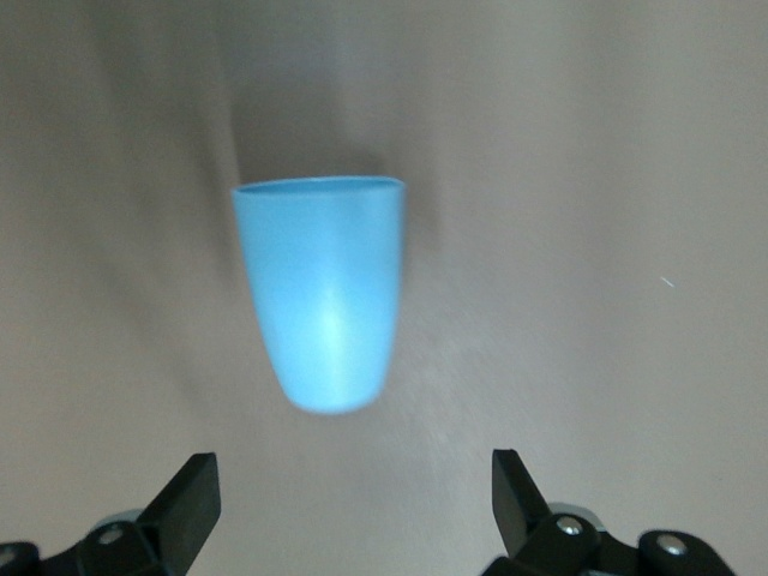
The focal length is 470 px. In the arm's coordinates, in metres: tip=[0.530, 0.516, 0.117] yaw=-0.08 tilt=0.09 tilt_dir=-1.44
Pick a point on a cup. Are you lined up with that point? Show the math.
Cup: pixel (321, 239)
Spot straight below the gripper: (360, 394)
Offset right in the picture ≈ -0.013 m
Offset up in the picture ≈ 0.075 m
Picture right, in the arm's axes = (cos(yaw), sin(yaw)) = (cos(-0.08), sin(-0.08)) = (0.997, -0.080)
Picture up, in the arm's axes = (-sin(yaw), cos(yaw)) = (0.080, 0.997)
Move = offset right × picture right + offset up × picture up = -0.013 × (0.997, -0.080) + 0.075 × (0.080, 0.997) = (-0.007, 0.076) m
Target = tip + move = (0.530, 0.516) + (-0.007, 0.076) = (0.523, 0.592) m
Length of the move = √((-0.007)² + 0.076²) = 0.076 m
Lined up (within 0.02 m)? 0.076 ≥ 0.02, so no
